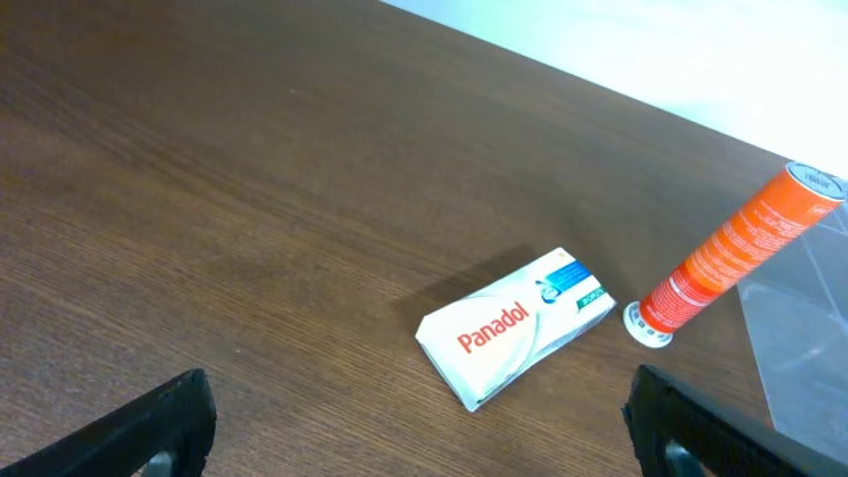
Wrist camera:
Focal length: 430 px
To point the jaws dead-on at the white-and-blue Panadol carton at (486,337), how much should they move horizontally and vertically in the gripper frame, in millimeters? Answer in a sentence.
It's 34 millimetres right and 76 millimetres down in the gripper's frame.

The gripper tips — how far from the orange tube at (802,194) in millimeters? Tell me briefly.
My estimate: 210 millimetres.

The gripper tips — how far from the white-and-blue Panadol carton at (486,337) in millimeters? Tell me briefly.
My estimate: 140 millimetres.

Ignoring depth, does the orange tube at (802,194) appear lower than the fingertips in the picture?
No.

